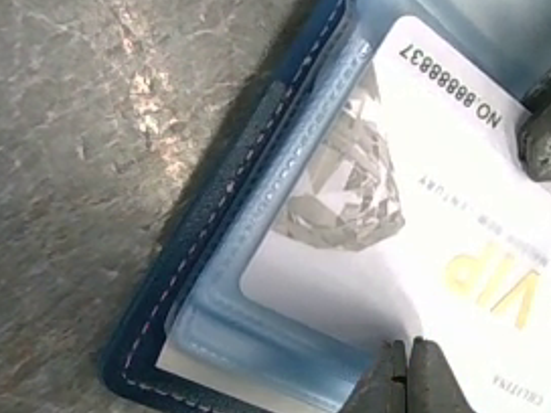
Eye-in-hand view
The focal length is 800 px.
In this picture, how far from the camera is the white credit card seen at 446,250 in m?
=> 0.147
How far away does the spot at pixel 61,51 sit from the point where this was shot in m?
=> 0.122
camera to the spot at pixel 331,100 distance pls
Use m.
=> 0.131
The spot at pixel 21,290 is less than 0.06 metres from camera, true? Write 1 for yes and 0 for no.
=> 0
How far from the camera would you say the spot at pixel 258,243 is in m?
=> 0.131
